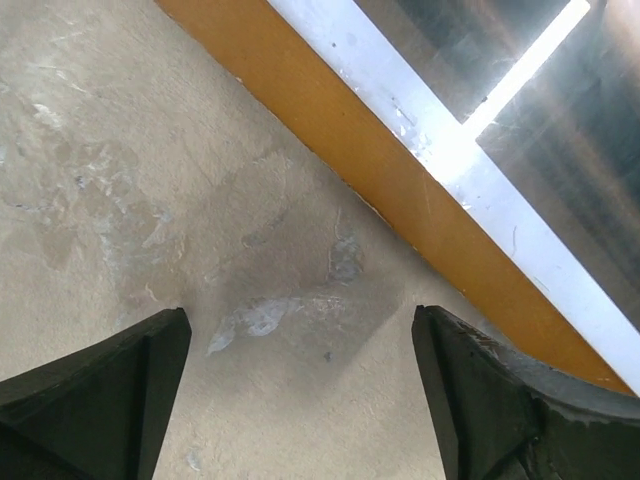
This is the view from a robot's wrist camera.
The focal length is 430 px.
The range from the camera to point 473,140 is 135mm.
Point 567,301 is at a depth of 160mm.
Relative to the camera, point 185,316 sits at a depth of 146mm.
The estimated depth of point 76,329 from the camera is 151mm.
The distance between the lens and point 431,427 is 186mm.
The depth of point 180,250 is 145mm.
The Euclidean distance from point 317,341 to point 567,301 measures 96mm.
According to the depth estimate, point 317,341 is 164mm from the camera.
